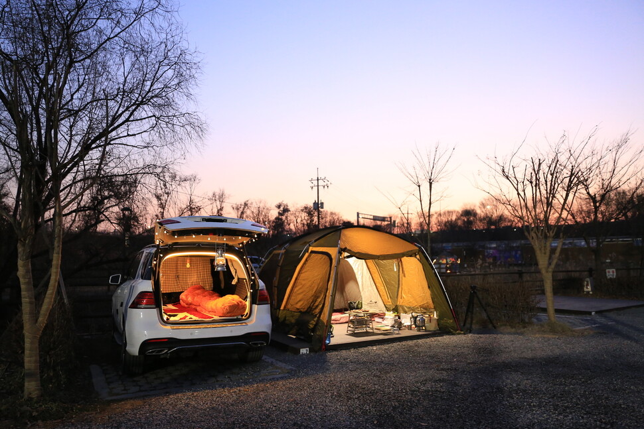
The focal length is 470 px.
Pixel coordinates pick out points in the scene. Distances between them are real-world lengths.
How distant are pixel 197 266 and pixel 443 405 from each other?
15.9 ft

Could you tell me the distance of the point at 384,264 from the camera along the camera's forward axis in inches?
448

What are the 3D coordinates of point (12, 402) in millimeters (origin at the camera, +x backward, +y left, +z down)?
(-4555, 2977, 1806)

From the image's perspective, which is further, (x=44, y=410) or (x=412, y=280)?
(x=412, y=280)

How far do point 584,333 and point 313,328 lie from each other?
540 cm

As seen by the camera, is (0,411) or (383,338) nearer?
(0,411)

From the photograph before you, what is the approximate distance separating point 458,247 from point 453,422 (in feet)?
228

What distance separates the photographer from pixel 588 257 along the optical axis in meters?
48.5

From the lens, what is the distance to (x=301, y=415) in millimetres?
4516

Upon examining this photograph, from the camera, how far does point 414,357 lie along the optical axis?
287 inches

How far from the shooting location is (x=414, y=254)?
9.65m

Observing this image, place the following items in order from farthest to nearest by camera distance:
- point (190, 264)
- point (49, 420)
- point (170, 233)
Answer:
1. point (190, 264)
2. point (170, 233)
3. point (49, 420)

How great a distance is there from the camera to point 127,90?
6793 millimetres

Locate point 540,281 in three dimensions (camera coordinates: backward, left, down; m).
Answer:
(-19.17, -8.85, 2.71)

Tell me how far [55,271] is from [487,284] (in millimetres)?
9014

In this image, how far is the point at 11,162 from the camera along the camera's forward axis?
16.4ft

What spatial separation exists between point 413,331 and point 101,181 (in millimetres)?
6533

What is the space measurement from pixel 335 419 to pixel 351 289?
747 cm

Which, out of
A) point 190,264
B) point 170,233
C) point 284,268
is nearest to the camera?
point 170,233

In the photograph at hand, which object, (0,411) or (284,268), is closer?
(0,411)

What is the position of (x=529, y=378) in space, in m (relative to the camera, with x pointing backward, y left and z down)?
(-5.80, -2.54, 2.02)

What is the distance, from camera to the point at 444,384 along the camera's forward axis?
5.59m

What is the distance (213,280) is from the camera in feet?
26.8
